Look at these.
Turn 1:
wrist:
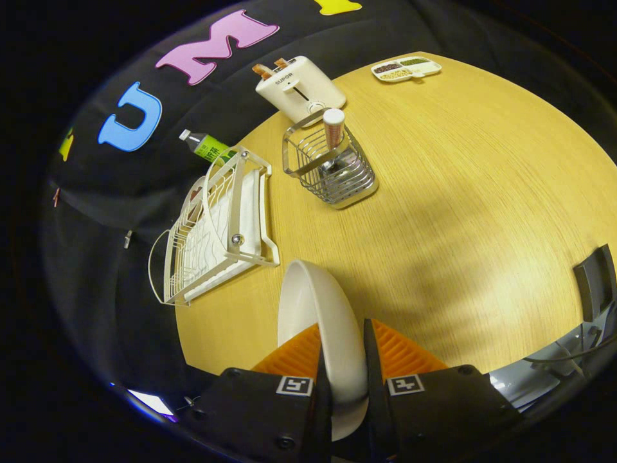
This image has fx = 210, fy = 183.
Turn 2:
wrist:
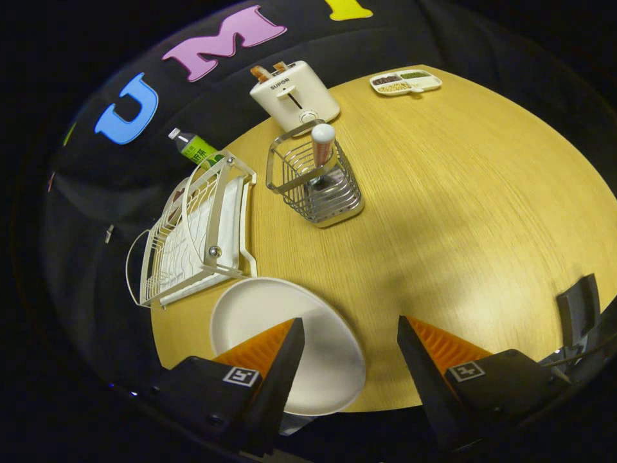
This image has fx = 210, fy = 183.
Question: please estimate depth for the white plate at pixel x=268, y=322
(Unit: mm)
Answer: 236

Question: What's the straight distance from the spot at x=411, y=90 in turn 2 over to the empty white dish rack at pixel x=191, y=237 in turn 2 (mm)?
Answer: 487

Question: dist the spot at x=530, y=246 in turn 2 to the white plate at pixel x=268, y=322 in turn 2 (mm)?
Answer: 310

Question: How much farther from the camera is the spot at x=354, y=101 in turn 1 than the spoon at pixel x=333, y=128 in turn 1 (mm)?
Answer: 224

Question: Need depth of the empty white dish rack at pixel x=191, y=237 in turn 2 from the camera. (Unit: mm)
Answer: 216

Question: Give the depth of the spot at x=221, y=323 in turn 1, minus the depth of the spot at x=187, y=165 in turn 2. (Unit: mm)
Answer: -370

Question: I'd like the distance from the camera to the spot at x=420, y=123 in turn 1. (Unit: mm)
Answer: 242

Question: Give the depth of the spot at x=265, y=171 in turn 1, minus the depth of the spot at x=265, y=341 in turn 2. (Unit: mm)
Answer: 323

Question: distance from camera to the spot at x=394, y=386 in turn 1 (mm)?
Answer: 53

